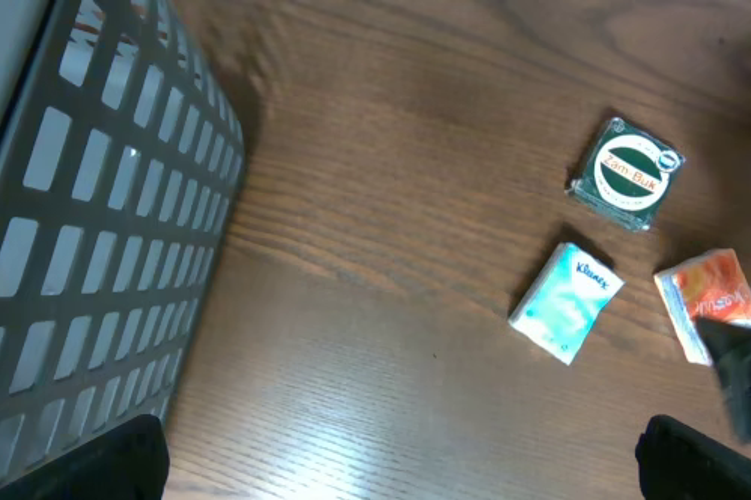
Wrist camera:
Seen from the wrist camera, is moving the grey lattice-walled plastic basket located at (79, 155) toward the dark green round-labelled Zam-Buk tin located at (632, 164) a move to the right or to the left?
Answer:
right
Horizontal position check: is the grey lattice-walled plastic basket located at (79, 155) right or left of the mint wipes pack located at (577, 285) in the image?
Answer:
left
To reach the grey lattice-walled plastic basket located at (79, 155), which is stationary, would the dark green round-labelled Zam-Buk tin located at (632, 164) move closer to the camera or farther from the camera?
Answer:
closer
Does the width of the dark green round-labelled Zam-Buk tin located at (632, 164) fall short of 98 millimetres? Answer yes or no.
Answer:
yes
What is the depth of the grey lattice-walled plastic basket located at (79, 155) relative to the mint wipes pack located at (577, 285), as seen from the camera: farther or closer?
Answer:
closer
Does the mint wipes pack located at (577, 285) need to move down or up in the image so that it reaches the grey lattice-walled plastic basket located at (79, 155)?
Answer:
up
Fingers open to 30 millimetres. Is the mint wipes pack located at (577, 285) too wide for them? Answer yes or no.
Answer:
yes
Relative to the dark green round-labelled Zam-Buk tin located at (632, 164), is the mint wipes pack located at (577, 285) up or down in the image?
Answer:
down
